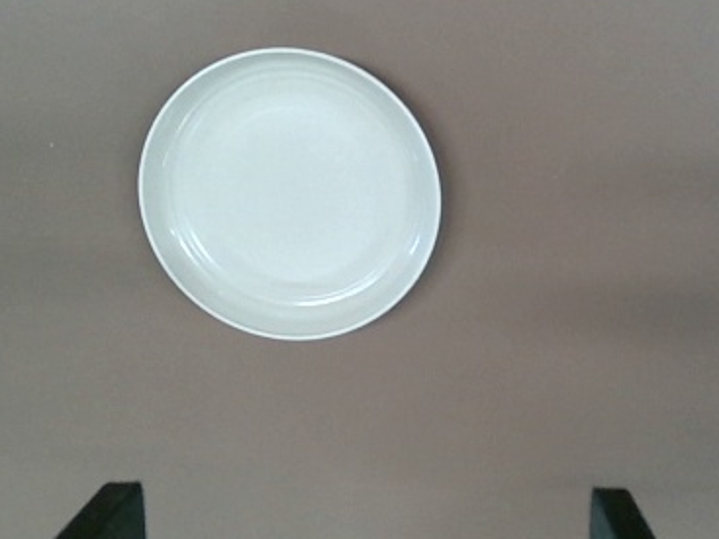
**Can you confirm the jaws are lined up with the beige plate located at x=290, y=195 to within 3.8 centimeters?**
Nope

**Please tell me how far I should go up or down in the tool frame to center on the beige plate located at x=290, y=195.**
4.1 centimeters up

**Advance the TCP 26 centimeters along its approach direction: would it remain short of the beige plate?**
Yep

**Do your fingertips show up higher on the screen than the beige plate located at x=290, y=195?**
Nope

